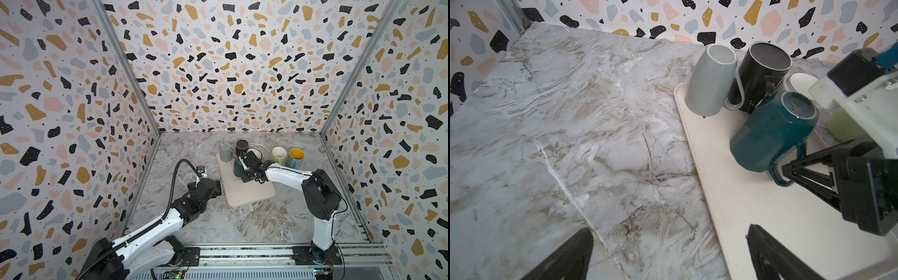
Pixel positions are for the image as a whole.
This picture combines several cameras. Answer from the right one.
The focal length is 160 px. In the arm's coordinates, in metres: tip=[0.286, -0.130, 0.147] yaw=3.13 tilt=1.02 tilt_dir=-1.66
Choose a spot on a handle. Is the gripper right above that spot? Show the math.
Handle: pixel (799, 149)
Spot straight below the gripper: (658, 242)
Error right in the picture ≈ 0.173 m
Error up in the picture ≈ 0.094 m
Picture right, in the arm's axes = (cos(yaw), sin(yaw)) = (cos(3.13), sin(3.13)) = (-1.000, 0.012)
Picture up, in the arm's axes = (-sin(yaw), cos(yaw)) = (-0.012, -1.000)
Move = error right * picture right + error up * picture up = 0.173 * (-1.000, 0.012) + 0.094 * (-0.012, -1.000) = (-0.174, -0.092) m
Goal = tip + move = (0.286, -0.130) + (-0.174, -0.092) = (0.112, -0.222) m
Distance to move = sqrt((-0.174)^2 + (-0.092)^2) = 0.197 m
Lined up (within 0.02 m)? 0.197 >= 0.02, so no
